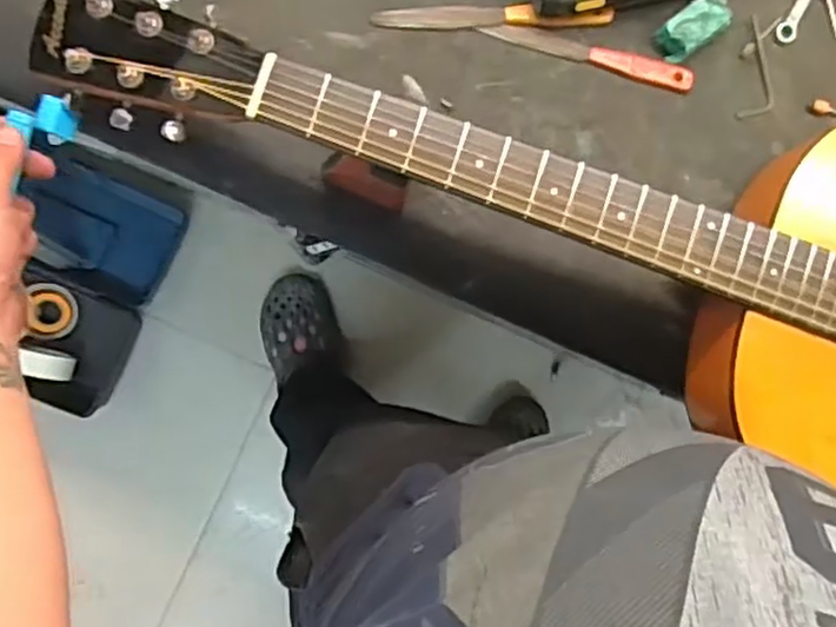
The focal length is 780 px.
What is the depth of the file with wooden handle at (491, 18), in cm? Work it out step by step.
Opposite edges: (370, 18), (614, 15)
Real span ≈ 19.2 cm
Span in the image = √((614 − 370)² + (18 − 15)²) = 244 px
Distance from the camera = focal length × real span / span in the image = 780 × 19.2 / 244 = 61.4 cm
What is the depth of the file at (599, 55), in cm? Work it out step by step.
Opposite edges: (481, 28), (693, 85)
Real span ≈ 17.6 cm
Span in the image = √((693 − 481)² + (85 − 28)²) = 220 px
Distance from the camera = focal length × real span / span in the image = 780 × 17.6 / 220 = 62.4 cm
